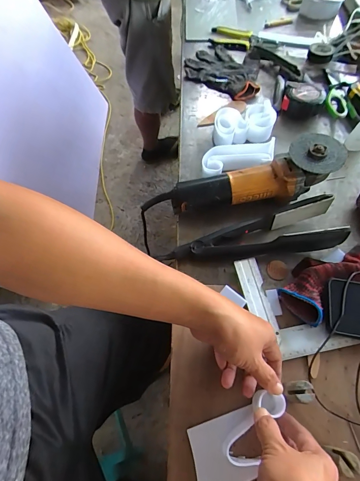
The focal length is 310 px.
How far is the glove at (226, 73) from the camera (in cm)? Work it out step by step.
Edges: (184, 59), (259, 90)
Real size ≈ 19.3 cm
Size in pixels = √((259 - 184)² + (90 - 59)²) = 81 px
Distance from the camera = focal length · real size / size in pixels = 310 · 19.3 / 81 = 73.9 cm
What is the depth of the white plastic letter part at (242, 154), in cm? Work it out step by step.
Edges: (201, 164), (274, 147)
Real size ≈ 14.3 cm
Size in pixels = √((274 - 201)² + (164 - 147)²) = 75 px
Distance from the camera = focal length · real size / size in pixels = 310 · 14.3 / 75 = 59.1 cm
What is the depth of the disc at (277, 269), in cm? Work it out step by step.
Edges: (266, 270), (288, 270)
Real size ≈ 3.6 cm
Size in pixels = 288 - 266 = 22 px
Distance from the camera = focal length · real size / size in pixels = 310 · 3.6 / 22 = 50.7 cm
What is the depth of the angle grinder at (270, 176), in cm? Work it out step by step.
Edges: (176, 212), (344, 146)
Real size ≈ 31.1 cm
Size in pixels = √((344 - 176)² + (212 - 146)²) = 180 px
Distance from the camera = focal length · real size / size in pixels = 310 · 31.1 / 180 = 53.6 cm
